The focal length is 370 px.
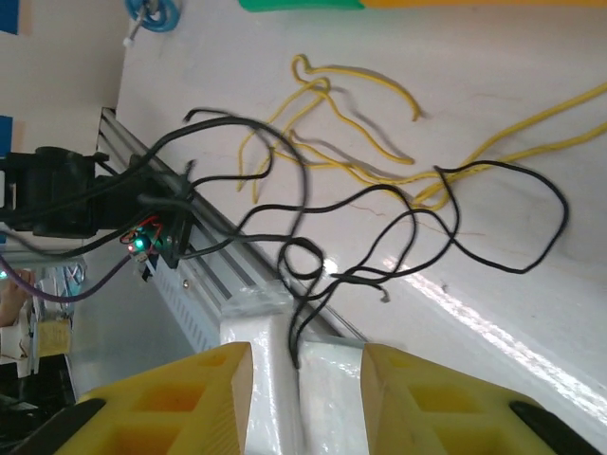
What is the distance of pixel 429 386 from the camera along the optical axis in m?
0.071

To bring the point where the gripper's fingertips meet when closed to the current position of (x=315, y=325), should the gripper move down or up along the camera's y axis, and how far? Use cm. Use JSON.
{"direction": "down", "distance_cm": 3.2}

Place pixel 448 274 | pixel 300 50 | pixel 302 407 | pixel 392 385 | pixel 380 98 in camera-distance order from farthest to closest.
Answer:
pixel 300 50, pixel 302 407, pixel 380 98, pixel 448 274, pixel 392 385

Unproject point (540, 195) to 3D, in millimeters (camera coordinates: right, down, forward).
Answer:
(99, -13, 153)

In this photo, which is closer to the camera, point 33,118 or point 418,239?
point 418,239

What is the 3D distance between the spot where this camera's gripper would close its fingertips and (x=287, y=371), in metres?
0.168

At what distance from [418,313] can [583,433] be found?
0.256ft

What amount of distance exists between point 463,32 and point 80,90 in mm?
649

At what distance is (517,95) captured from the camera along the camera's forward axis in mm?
160

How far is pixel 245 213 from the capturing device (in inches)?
12.42

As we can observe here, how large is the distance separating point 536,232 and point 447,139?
2.37 inches

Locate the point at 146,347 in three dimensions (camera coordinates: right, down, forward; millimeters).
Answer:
(-199, 154, 475)

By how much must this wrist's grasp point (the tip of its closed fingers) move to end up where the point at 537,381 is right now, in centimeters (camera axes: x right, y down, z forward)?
(9.6, 3.0, 5.8)

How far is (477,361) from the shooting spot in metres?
0.170

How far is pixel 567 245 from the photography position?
0.477 feet

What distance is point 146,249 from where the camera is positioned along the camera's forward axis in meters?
0.436

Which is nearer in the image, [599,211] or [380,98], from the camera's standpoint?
[599,211]

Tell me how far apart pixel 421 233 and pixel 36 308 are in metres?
0.940

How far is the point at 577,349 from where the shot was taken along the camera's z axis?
0.142m

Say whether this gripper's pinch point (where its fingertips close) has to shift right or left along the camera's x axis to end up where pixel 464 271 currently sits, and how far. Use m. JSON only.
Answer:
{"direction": "right", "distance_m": 0.076}

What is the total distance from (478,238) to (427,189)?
0.116ft

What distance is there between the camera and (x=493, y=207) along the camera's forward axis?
0.546 ft

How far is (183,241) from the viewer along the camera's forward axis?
0.394 m

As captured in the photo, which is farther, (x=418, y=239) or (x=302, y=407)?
(x=302, y=407)

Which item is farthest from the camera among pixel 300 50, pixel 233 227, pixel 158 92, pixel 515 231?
pixel 158 92

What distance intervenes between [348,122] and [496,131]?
0.087m

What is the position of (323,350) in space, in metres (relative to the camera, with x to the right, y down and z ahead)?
(0.014, 0.078, 0.237)
